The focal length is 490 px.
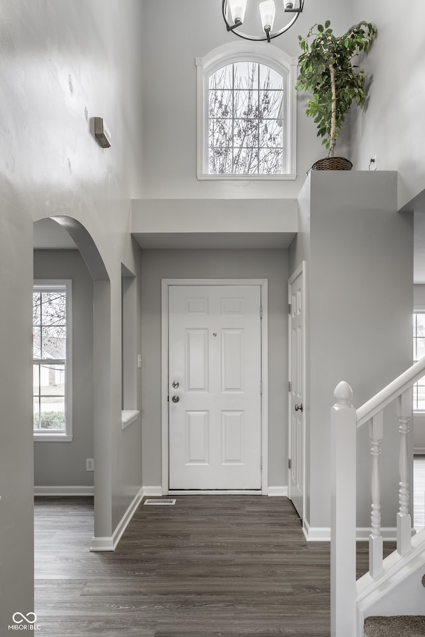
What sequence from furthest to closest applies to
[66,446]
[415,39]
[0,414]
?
[66,446], [415,39], [0,414]

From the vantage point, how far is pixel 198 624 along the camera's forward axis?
7.79 ft

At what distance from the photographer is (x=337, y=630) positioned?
2.02 meters

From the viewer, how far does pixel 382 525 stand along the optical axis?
134 inches

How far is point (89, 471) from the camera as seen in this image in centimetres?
453

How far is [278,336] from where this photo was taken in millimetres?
4559

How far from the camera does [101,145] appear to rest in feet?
9.84

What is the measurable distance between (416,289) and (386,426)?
375cm

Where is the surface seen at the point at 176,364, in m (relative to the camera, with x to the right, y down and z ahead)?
(-0.33, 0.43, 4.57)

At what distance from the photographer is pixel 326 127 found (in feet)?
13.5

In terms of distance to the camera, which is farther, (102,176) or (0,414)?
(102,176)

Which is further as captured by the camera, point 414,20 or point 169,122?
point 169,122

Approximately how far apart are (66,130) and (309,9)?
3543 mm

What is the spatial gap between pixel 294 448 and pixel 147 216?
232 centimetres

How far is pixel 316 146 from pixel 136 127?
1.70 m

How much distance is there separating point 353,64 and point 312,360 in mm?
2759

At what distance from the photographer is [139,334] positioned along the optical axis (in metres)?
4.43

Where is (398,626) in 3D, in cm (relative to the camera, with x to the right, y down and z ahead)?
(75, 124, 196)

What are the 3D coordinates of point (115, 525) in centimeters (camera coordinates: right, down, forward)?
(-67, 144, 337)

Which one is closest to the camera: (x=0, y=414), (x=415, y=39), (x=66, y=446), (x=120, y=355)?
(x=0, y=414)

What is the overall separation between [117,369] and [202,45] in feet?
10.7

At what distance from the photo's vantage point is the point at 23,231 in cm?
175
